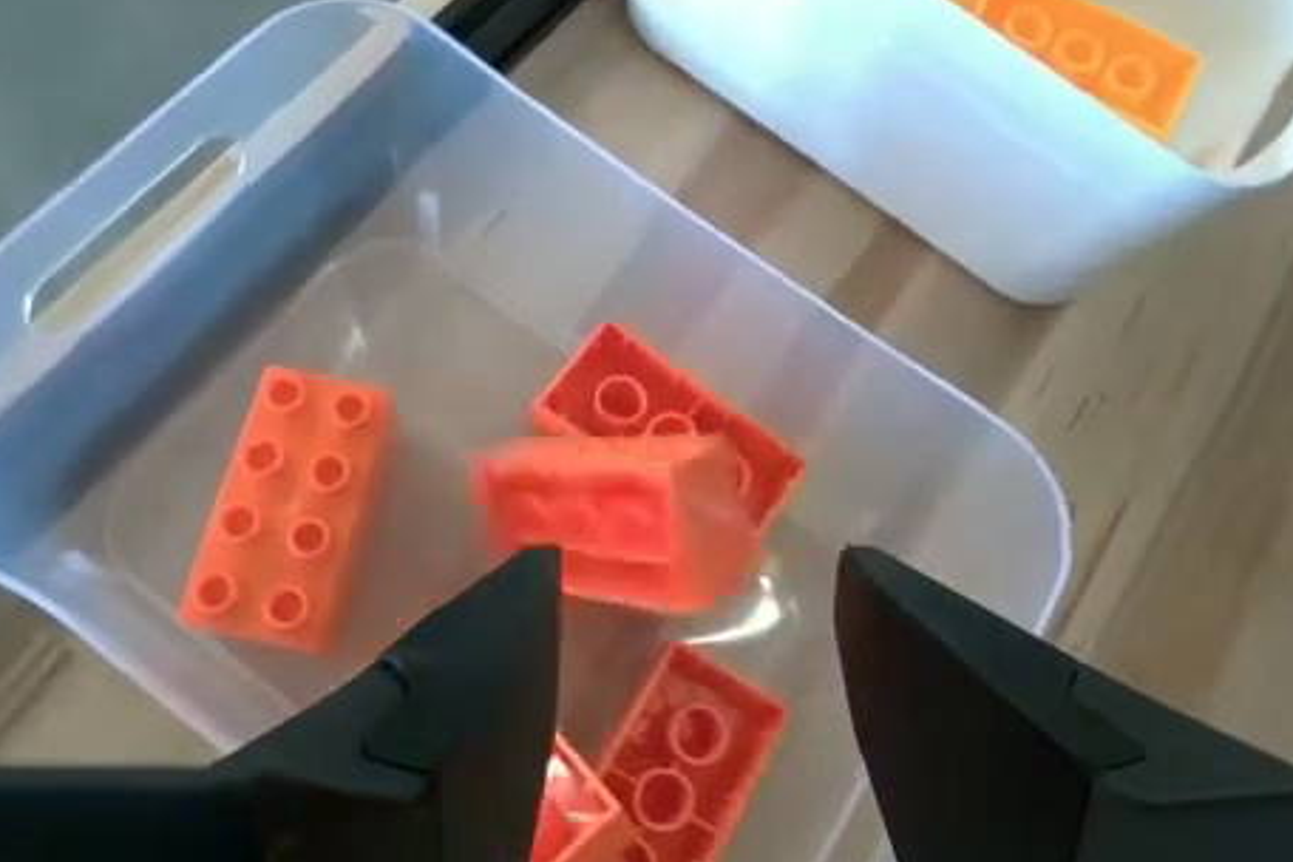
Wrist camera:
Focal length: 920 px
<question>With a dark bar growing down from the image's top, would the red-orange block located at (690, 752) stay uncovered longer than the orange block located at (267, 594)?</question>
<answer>Yes</answer>
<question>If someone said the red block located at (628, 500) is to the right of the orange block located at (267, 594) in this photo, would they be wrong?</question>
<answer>No</answer>
